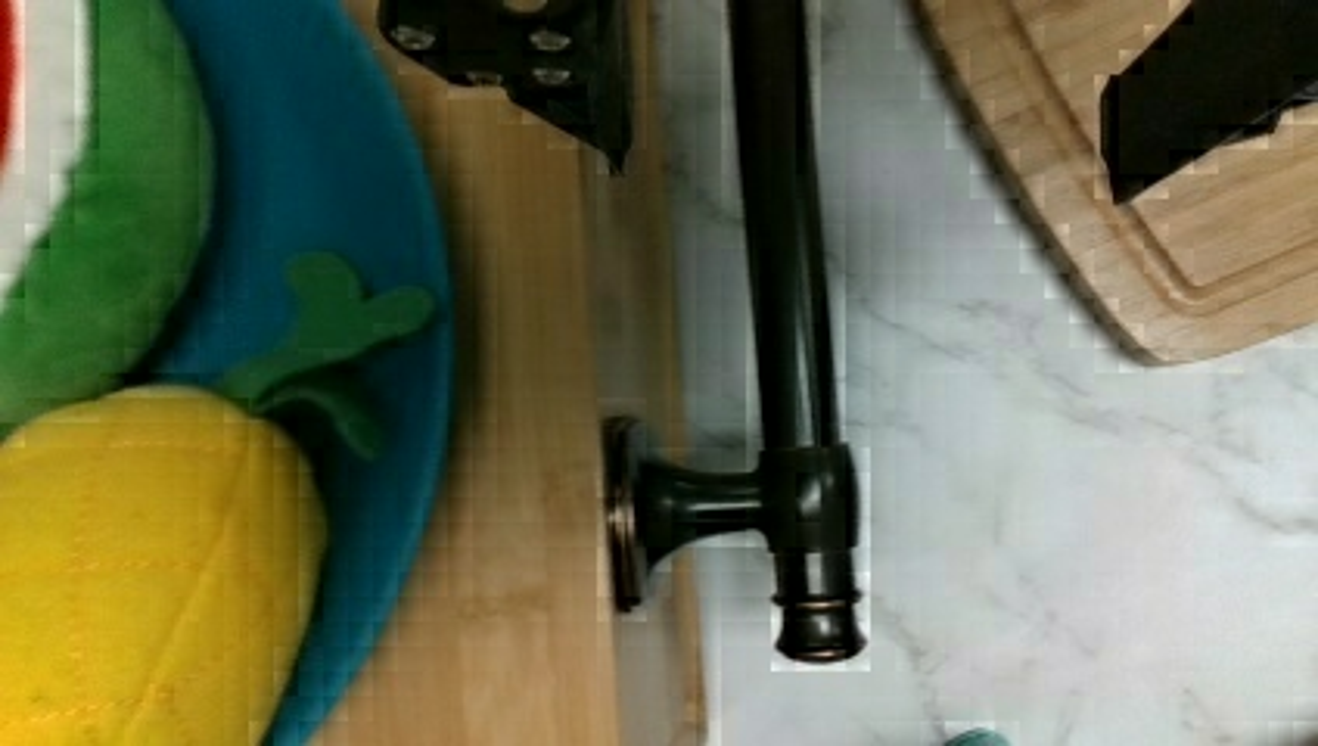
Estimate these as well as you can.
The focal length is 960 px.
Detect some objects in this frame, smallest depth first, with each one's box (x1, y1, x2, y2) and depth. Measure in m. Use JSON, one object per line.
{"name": "yellow plush fruit", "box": [0, 385, 326, 746], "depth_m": 0.169}
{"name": "green plush watermelon", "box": [0, 0, 214, 429], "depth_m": 0.194}
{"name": "blue plate", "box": [149, 0, 454, 746], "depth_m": 0.226}
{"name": "wooden cutting board", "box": [911, 0, 1318, 364], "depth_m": 0.307}

